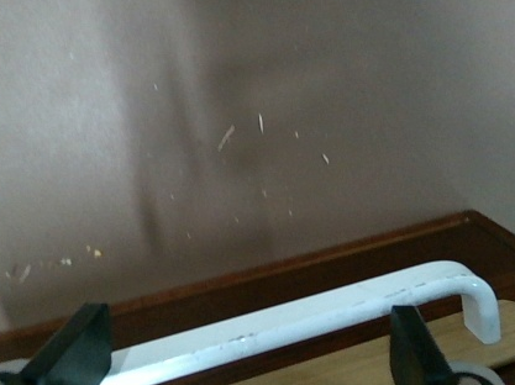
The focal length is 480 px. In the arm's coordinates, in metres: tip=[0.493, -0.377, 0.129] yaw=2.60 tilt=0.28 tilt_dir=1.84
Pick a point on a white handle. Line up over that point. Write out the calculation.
White handle: pixel (194, 351)
Spot straight below the gripper: (251, 324)
Error right in the image ≈ -0.020 m
Error up in the image ≈ 0.000 m
Image right, in the arm's axes = (cos(yaw), sin(yaw)) = (cos(2.60), sin(2.60)) = (-0.857, 0.516)
Image up, in the arm's axes = (-sin(yaw), cos(yaw)) = (-0.516, -0.857)
Move = error right × image right + error up × image up = -0.020 × (-0.857, 0.516) + 0.000 × (-0.516, -0.857) = (0.017, -0.010) m
New position = tip + move = (0.493, -0.377) + (0.017, -0.010) = (0.510, -0.387) m
Distance to move = √(0.017² + (-0.010)²) = 0.01972 m
Already lined up (within 0.02 m)? 0.01972 < 0.02, so yes
